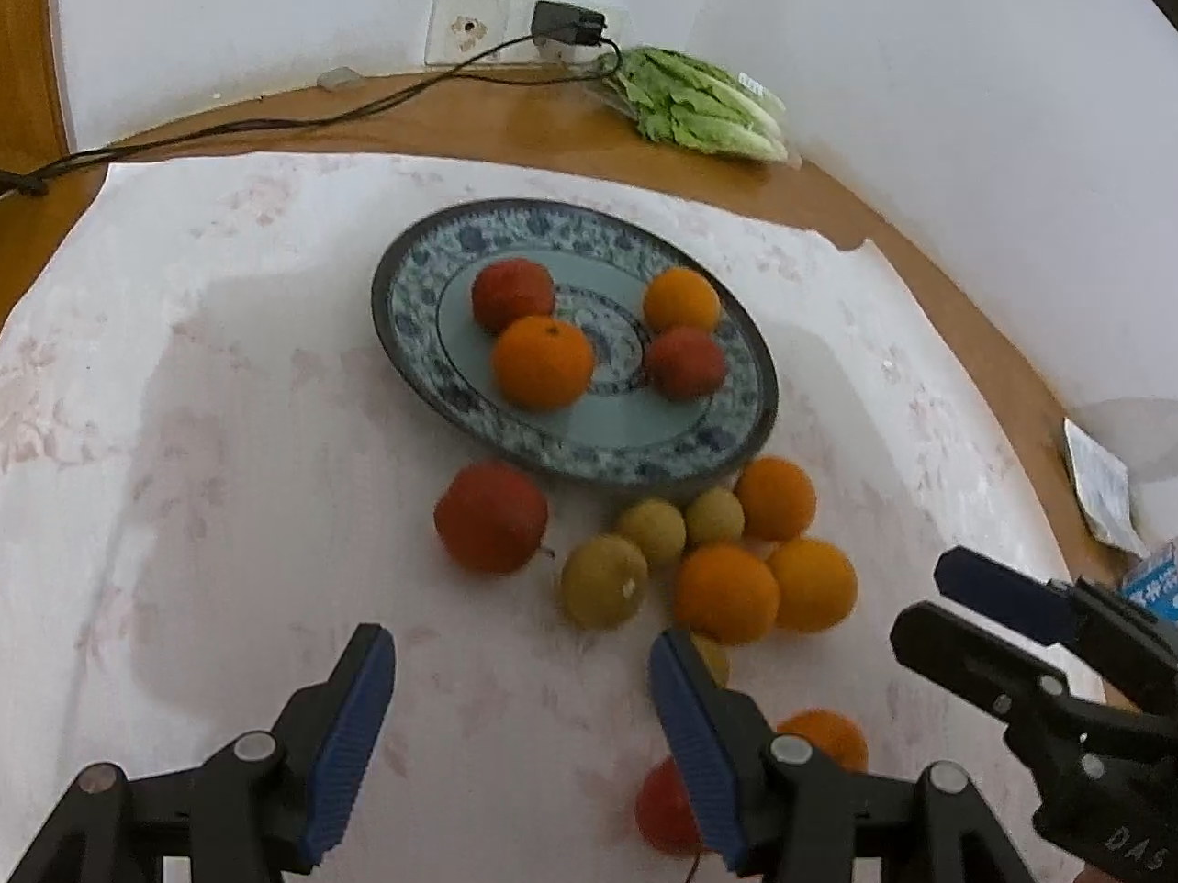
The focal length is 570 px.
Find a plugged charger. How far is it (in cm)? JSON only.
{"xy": [567, 25], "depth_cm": 40.3}
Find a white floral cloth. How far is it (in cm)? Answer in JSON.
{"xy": [175, 509], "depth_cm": 15.6}
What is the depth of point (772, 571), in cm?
17.3
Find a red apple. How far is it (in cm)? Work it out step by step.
Pixel: (492, 516)
Opposite edges: (458, 566), (524, 475)
Span in pixels = √((524 − 458)² + (566 − 475)²) = 112 px
Physical span ≈ 3.1 cm
Depth = focal length × physical span / span in pixels = 570 × 3.1 / 112 = 15.8 cm
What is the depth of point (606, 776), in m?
0.15
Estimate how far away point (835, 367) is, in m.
0.28
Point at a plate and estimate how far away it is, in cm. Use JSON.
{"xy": [726, 468], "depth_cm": 19.4}
